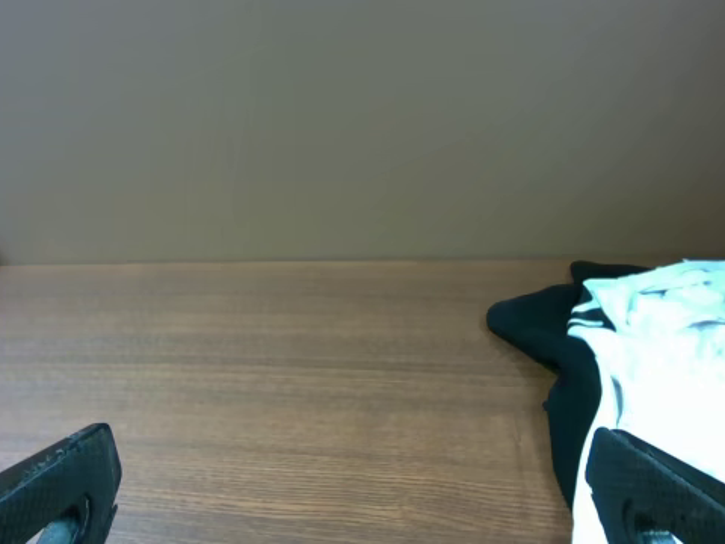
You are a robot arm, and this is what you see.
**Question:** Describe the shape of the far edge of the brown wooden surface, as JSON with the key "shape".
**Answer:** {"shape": "straight line"}

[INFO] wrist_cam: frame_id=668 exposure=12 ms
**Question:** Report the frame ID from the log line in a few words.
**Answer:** Frame ID 668

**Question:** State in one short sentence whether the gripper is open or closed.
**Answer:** The gripper is open.

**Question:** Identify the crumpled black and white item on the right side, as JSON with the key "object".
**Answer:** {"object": "cloth"}

**Question:** gap between jaw tips and the spot at pixel (709, 370) in centimetres? Answer in JSON.
**Answer:** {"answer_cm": 36.6}

